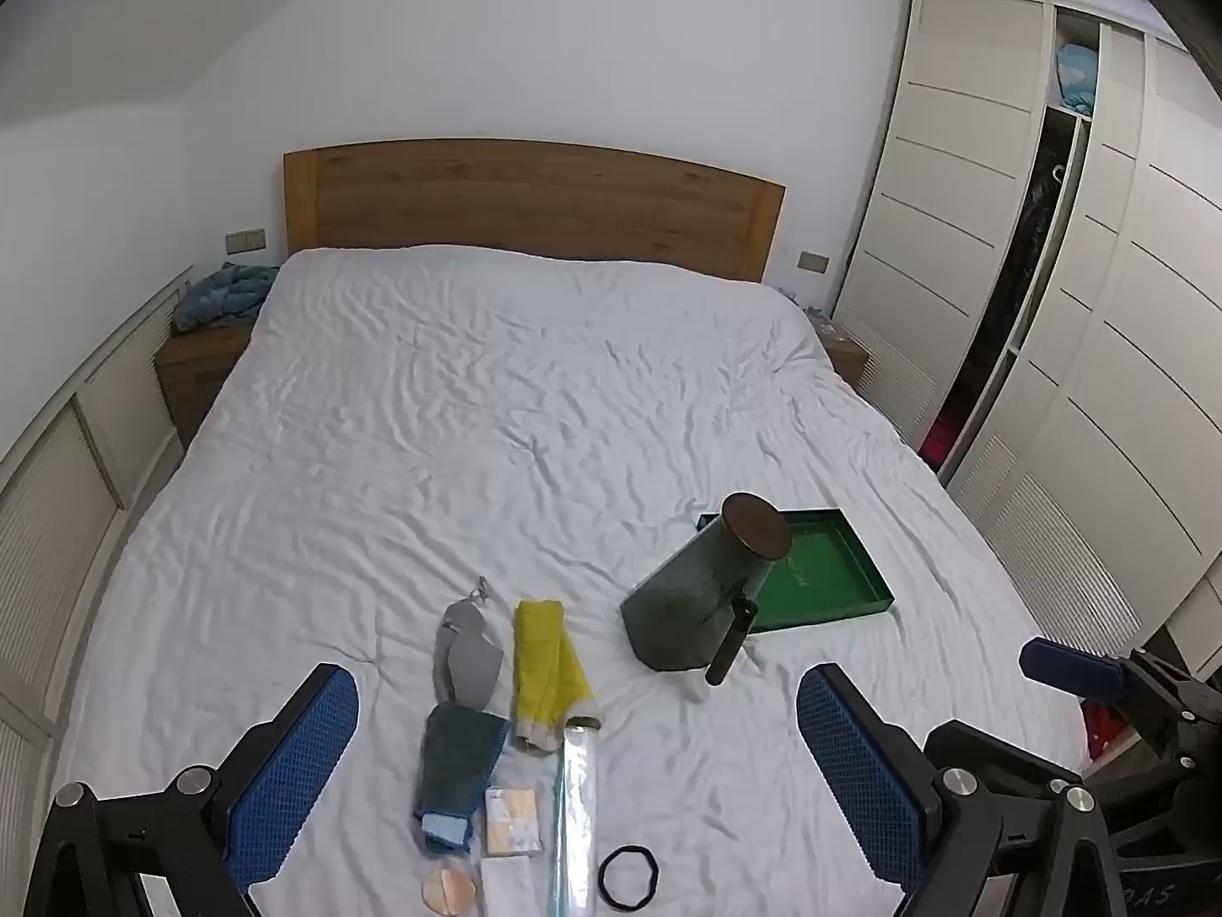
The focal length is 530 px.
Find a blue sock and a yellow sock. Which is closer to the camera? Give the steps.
Blue sock: pixel (457, 771), depth ≈ 50.0 cm
Yellow sock: pixel (543, 666), depth ≈ 61.7 cm
Compare the depths: 50.0 < 61.7
Closer: blue sock
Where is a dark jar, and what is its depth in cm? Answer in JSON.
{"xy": [702, 598], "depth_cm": 59.2}
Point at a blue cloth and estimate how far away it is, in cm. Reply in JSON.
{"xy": [221, 299], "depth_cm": 135.8}
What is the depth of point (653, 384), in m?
1.148
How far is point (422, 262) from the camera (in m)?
1.346
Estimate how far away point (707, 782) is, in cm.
54.5
